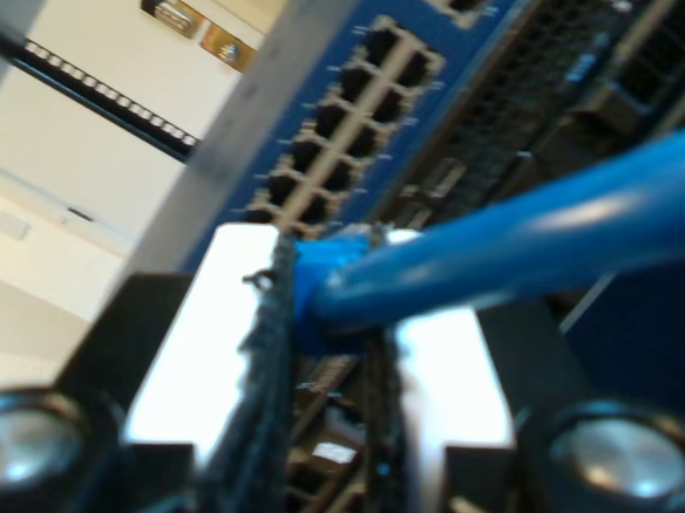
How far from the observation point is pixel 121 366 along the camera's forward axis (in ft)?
0.246

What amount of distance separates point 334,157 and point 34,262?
3.170 m

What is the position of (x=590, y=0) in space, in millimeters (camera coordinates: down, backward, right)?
(-83, -232, 80)

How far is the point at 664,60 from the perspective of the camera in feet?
0.772

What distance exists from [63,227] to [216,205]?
3.085 meters

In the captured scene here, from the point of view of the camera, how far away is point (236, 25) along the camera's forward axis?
2752 mm

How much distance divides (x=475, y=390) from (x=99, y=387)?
3.8cm

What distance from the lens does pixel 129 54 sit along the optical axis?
2.761m

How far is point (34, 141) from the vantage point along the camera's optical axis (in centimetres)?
296.9

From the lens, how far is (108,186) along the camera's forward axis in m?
3.072

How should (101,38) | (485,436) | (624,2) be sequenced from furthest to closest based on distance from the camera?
(101,38), (624,2), (485,436)

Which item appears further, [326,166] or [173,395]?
[326,166]

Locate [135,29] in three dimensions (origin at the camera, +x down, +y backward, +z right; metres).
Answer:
(-0.862, -2.730, -0.785)

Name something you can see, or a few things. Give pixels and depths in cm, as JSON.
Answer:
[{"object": "blue network switch", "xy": [354, 101], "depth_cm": 24.4}]

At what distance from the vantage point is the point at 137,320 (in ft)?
0.273

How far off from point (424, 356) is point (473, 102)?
0.179 metres

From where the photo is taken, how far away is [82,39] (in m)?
2.722

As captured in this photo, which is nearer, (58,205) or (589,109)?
(589,109)
